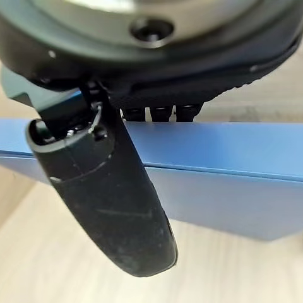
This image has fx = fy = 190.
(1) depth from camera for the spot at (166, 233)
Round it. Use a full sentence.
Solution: From where the picture was taken, the spot at (166, 233) is about 10 centimetres away.
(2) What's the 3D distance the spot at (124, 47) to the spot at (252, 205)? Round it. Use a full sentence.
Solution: A straight line from the spot at (124, 47) to the spot at (252, 205) would be 15 centimetres long.
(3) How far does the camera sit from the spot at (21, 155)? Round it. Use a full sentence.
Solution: The camera is separated from the spot at (21, 155) by 14 centimetres.
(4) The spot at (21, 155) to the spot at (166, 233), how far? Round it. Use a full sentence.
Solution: The vector from the spot at (21, 155) to the spot at (166, 233) has a length of 12 centimetres.
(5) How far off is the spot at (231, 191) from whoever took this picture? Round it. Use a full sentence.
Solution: The distance from the camera to the spot at (231, 191) is 13 centimetres.
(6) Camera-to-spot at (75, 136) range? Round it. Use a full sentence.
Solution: The spot at (75, 136) has a depth from the camera of 6 centimetres.
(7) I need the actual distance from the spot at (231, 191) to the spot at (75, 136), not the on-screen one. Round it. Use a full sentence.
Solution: The real-world distance between the spot at (231, 191) and the spot at (75, 136) is approximately 10 centimetres.
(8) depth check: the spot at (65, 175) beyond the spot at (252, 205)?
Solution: no
